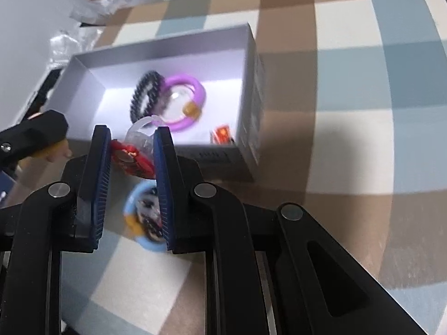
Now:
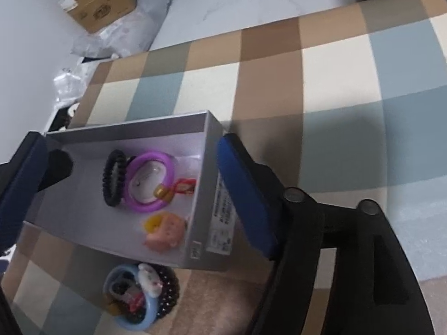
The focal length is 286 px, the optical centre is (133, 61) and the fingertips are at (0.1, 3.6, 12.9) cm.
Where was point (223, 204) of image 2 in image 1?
[257, 108]
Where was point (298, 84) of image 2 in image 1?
[312, 28]
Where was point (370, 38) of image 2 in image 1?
[373, 1]
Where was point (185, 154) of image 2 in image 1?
[210, 79]
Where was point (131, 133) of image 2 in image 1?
[169, 49]
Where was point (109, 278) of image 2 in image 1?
[133, 198]
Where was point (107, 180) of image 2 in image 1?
[138, 98]
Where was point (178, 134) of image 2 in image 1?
[214, 51]
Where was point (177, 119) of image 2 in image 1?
[217, 33]
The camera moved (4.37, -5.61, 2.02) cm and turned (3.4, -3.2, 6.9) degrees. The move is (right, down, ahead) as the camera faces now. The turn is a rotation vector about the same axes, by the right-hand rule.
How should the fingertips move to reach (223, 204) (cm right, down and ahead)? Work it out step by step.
Match in image 1: (257, 108)
Lens distortion: too large to triangulate
Depth by eye: about 15.7 cm
Right of the camera: about 5.7 cm
Down from the camera: about 9.0 cm
Offset = (right, down, depth) - fingertips = (5.7, 9.0, 15.7) - (0.1, 3.6, 12.9) = (5.6, 5.4, 2.8) cm
If I closed now, would that point be between the fingertips? no
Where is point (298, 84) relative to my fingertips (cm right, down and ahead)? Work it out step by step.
Match in image 1: (312, 28)
Lens distortion: too large to triangulate
Depth by eye: about 20.1 cm
Right of the camera: about 13.3 cm
Down from the camera: about 1.9 cm
Offset = (right, down, depth) - fingertips = (13.3, 1.9, 20.1) - (0.1, 3.6, 12.9) = (13.2, -1.7, 7.2) cm
If I closed now, would that point be between the fingertips? no
